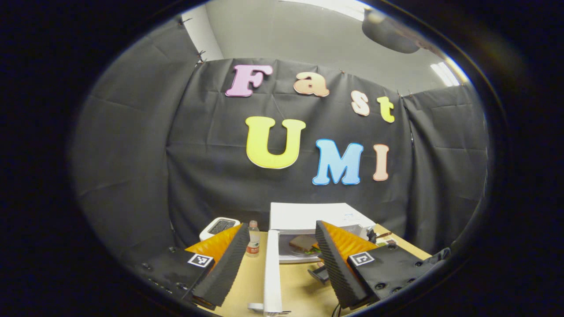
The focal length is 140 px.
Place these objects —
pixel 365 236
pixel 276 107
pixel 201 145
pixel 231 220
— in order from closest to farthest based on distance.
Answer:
pixel 365 236, pixel 231 220, pixel 201 145, pixel 276 107

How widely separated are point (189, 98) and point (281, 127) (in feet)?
2.169

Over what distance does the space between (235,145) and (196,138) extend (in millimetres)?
249

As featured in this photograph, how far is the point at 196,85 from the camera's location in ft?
2.310

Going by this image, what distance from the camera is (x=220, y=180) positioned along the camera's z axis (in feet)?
2.401

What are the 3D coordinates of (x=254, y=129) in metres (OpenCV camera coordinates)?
(-0.154, -0.210, 0.783)

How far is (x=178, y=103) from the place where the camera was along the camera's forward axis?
654mm

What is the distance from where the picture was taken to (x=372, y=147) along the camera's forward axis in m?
0.902

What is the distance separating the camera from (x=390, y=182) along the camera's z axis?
0.900 m

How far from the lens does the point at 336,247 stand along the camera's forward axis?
8.3 cm

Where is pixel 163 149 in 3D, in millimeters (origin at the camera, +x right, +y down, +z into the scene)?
(-690, -81, 603)

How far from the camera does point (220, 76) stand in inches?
29.98

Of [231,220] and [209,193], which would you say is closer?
[231,220]

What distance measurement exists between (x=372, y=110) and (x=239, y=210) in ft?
4.203

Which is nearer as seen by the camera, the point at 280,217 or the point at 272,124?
the point at 280,217

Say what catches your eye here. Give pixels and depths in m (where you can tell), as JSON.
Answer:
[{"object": "door", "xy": [272, 274]}, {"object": "sandwich", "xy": [303, 243], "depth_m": 0.566}, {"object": "small tray", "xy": [388, 241]}]

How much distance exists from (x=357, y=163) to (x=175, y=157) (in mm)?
1171

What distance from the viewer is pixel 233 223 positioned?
0.560m
